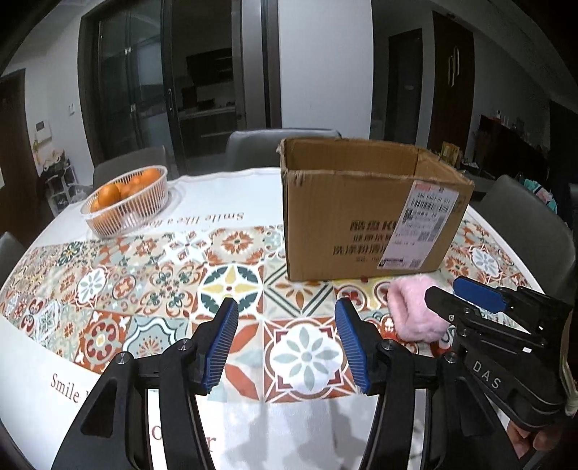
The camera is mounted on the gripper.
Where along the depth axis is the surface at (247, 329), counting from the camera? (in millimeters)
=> 233mm.
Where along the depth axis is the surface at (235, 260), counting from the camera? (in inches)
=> 12.7in.
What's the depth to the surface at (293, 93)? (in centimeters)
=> 110.6cm.
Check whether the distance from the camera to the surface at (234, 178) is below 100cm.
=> Yes.
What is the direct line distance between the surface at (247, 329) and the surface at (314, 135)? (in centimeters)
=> 58.6cm.
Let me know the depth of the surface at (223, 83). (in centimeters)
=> 263.5cm.
